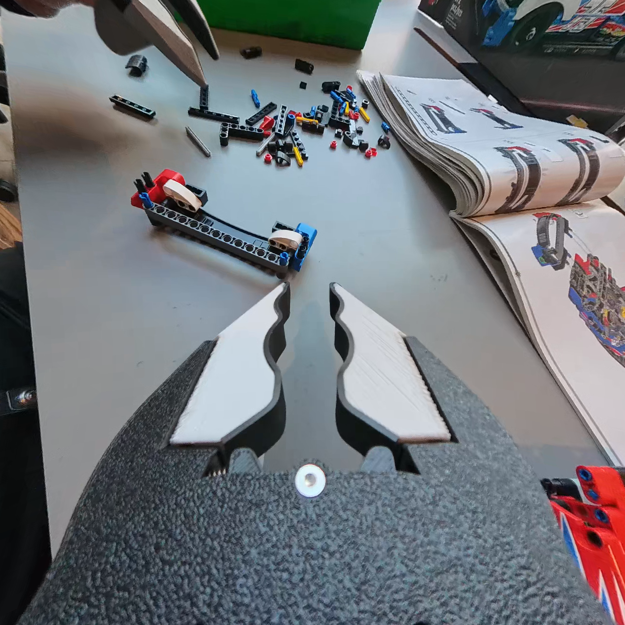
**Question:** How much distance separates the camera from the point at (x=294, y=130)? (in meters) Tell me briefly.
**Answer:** Looking through the camera, the point at (x=294, y=130) is about 0.269m away.

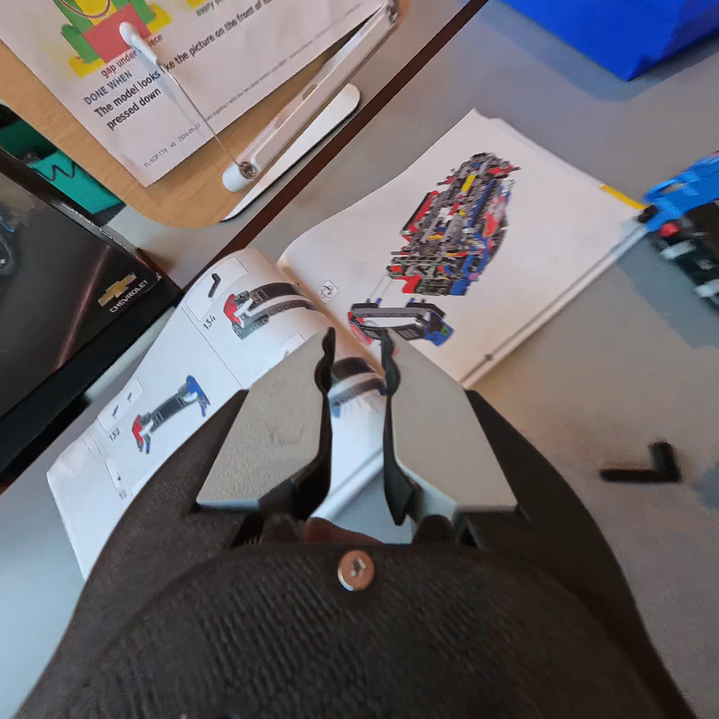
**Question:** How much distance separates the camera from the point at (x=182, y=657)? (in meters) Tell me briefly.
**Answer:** Looking through the camera, the point at (x=182, y=657) is about 0.041m away.

